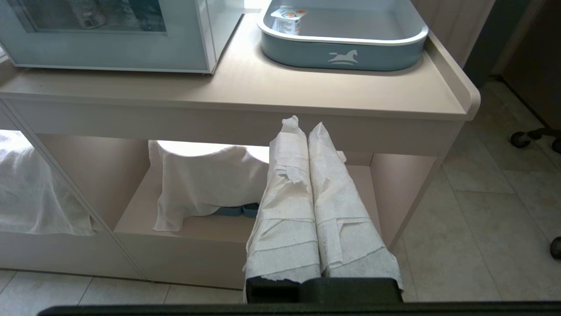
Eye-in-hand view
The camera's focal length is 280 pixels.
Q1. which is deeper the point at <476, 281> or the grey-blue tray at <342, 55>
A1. The point at <476, 281> is the more distant one.

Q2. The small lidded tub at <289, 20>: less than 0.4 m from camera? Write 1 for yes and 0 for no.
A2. 0

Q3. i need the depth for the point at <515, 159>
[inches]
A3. 63.0 in.

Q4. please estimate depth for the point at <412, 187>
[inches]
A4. Its depth is about 25.4 in.

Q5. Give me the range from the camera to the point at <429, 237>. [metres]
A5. It's 1.290 m away.

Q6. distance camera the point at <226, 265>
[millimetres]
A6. Around 937 mm.

